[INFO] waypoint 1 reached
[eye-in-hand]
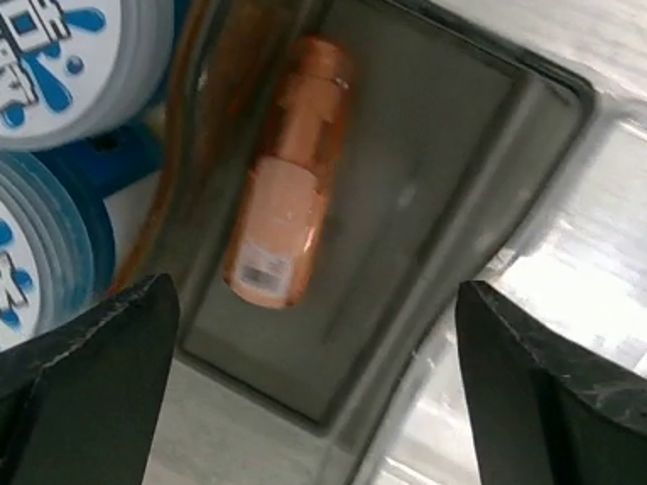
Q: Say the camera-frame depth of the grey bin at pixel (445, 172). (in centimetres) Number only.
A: 20.2
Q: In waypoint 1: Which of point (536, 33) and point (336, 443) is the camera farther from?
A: point (336, 443)
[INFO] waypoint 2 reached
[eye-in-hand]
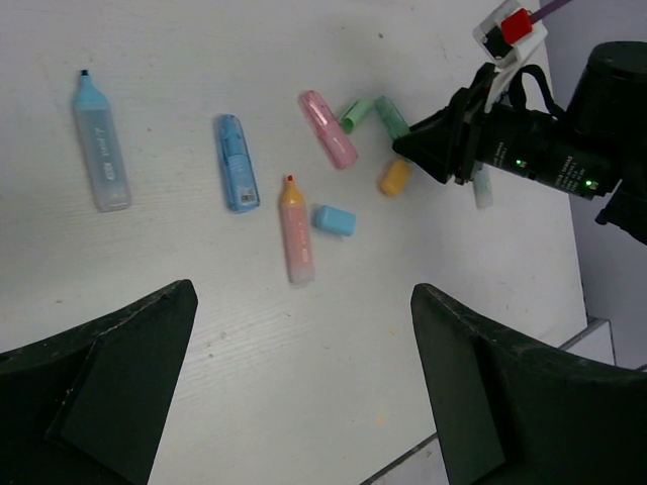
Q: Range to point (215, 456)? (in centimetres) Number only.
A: 33.7
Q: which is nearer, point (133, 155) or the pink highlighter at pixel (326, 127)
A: point (133, 155)
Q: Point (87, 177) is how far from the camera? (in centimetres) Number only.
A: 29.3
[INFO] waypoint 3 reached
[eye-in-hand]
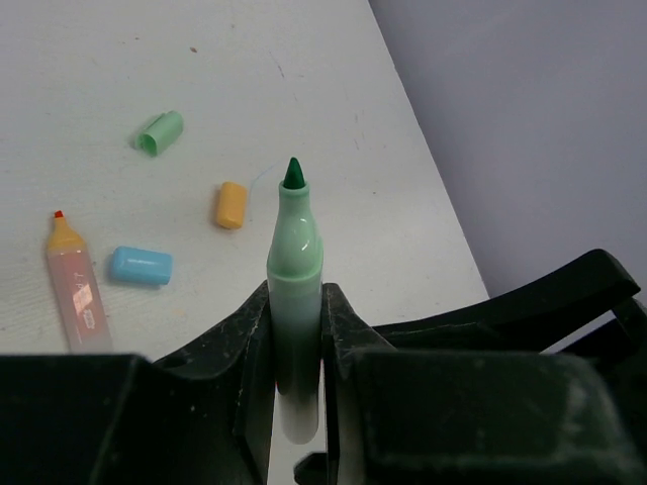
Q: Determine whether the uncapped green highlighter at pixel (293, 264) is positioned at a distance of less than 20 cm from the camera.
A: yes
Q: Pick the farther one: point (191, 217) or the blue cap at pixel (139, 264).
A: point (191, 217)
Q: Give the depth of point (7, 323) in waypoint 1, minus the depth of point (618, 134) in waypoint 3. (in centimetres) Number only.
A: -36.8
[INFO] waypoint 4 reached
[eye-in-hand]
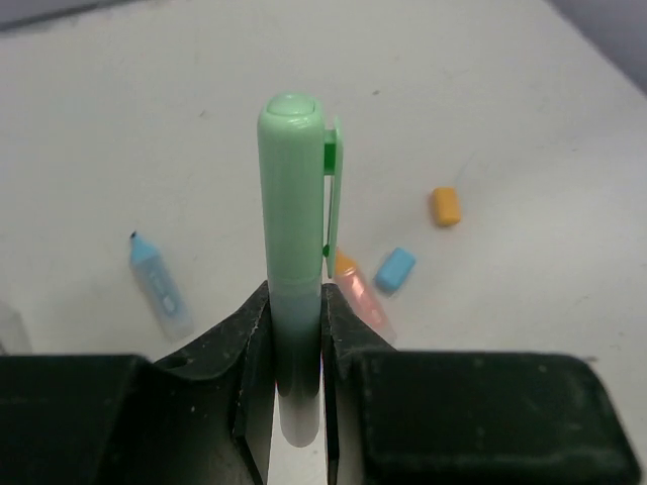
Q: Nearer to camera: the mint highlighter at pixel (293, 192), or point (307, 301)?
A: mint highlighter at pixel (293, 192)
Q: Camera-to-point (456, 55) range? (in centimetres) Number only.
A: 53.3
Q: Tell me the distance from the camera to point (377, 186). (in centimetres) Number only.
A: 42.6
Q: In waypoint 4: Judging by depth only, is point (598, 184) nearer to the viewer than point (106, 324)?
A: no
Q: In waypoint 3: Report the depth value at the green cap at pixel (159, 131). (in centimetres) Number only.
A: 31.9
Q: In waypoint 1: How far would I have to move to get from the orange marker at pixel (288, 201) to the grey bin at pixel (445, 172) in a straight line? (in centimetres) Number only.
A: 4.9
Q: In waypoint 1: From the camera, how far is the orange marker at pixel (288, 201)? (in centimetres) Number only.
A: 19.6
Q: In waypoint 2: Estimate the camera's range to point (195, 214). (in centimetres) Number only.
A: 33.6
